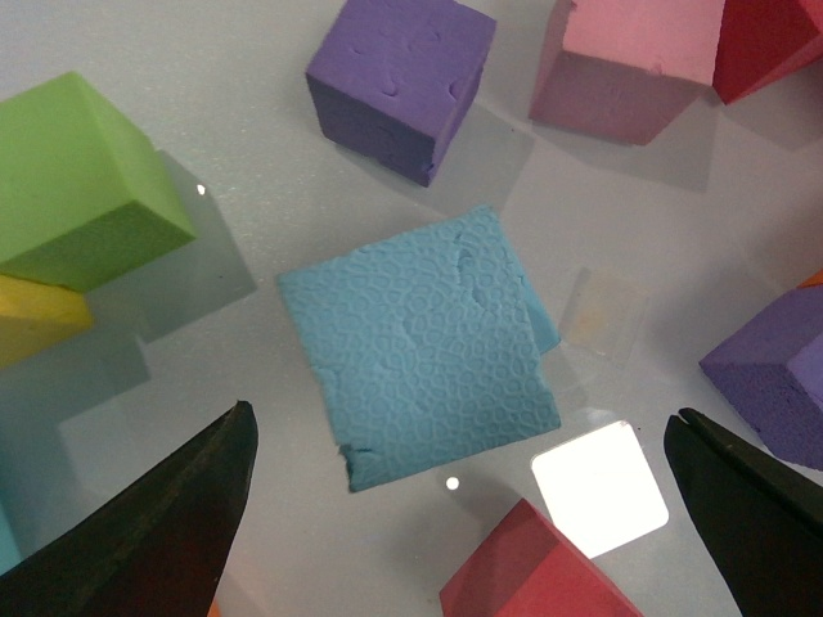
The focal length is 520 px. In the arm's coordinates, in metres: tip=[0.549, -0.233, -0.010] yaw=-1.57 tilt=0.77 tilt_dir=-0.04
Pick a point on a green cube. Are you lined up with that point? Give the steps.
Green cube: pixel (90, 202)
Where the gripper would land if lowered straight down: (439, 427)
Offset right in the image ≈ -0.124 m
Offset up in the image ≈ 0.080 m
Image right, in the arm's axes = (cos(yaw), sin(yaw)) = (cos(-1.57), sin(-1.57)) = (0.001, -1.000)
Image up, in the arm's axes = (-sin(yaw), cos(yaw)) = (1.000, 0.001)
Move = offset right × image right + offset up × image up = -0.124 × (0.001, -1.000) + 0.080 × (1.000, 0.001) = (0.080, 0.124) m
Goal = tip + move = (0.549, -0.233) + (0.080, 0.124) = (0.629, -0.109) m
Distance to move = √(0.080² + 0.124²) = 0.148 m
Lined up (within 0.02 m)? 0.148 ≥ 0.02, so no
